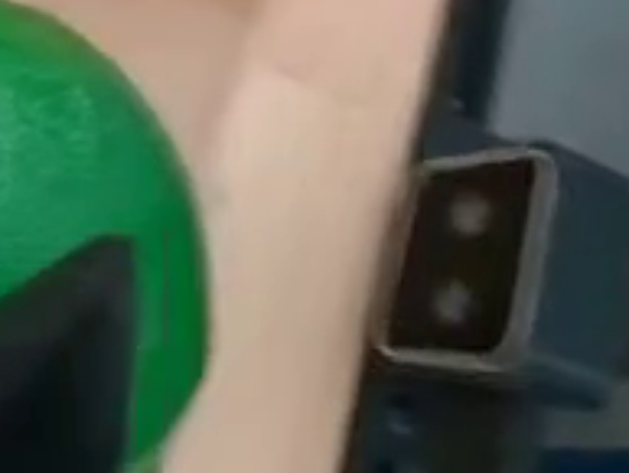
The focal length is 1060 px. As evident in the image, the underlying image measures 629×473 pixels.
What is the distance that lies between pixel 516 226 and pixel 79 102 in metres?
0.091

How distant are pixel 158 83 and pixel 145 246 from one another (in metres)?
0.076

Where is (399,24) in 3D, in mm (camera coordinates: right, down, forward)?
(20, -50, 246)

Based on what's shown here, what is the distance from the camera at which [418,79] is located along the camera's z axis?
0.811 feet

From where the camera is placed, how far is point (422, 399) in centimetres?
22.0

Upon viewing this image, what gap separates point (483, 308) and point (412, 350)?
1.9 centimetres

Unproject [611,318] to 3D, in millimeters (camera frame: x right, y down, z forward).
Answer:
(54, 14, 198)

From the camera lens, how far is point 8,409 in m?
0.073

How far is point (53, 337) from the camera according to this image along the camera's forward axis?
0.083 metres

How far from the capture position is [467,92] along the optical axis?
25.4 cm

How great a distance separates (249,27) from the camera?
0.748 ft

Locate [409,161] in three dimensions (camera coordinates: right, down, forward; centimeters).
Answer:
(2.2, -1.8, 24.5)

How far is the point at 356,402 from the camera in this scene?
9.15 inches

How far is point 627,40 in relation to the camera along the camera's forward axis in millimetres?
1342

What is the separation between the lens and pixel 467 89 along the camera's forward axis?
254mm
